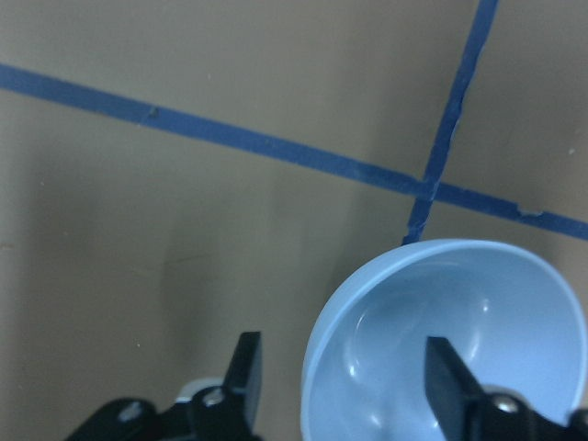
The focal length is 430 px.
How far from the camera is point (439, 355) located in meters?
0.138

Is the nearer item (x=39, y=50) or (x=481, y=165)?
(x=39, y=50)

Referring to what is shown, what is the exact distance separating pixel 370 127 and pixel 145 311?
0.471 ft

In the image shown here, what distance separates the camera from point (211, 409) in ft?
0.348

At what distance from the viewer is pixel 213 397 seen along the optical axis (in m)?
0.110

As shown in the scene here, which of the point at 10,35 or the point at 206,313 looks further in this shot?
the point at 206,313

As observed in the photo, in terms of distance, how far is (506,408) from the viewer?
0.372 feet

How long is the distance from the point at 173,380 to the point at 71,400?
0.051 meters

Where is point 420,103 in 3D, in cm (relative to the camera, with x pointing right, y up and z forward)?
(6.1, 5.9, 21.0)

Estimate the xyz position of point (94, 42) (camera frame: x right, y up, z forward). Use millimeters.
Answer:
(-86, 76, 180)

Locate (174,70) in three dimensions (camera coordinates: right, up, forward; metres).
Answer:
(-0.054, 0.067, 0.188)

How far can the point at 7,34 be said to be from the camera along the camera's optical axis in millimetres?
174

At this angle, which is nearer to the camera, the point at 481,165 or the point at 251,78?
the point at 251,78

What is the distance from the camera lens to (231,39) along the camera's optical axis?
7.43 inches

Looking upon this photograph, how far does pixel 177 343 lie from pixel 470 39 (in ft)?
0.687

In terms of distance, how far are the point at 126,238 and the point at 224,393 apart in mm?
115

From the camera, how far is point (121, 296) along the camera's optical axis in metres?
0.207

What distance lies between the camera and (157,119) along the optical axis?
0.191 m

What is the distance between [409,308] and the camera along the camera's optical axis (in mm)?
214

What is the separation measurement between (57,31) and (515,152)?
0.739 ft

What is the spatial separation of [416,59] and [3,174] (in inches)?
7.71
